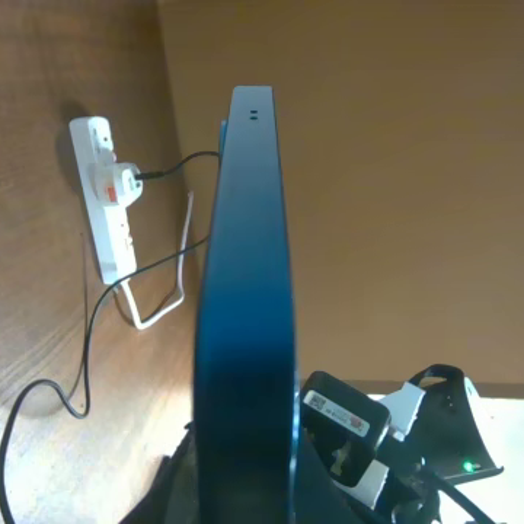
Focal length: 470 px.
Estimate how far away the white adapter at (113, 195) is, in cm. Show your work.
Actual size ≈ 19.9 cm
Edge pixels: (97, 117), (129, 272)
Apparent size = √((129 − 97)² + (272 − 117)²) = 158 px
Distance from the camera = focal length × actual size / apparent size = 470 × 19.9 / 158 = 59.2 cm
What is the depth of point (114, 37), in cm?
67.6
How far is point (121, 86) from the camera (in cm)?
69.5
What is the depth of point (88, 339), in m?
0.561
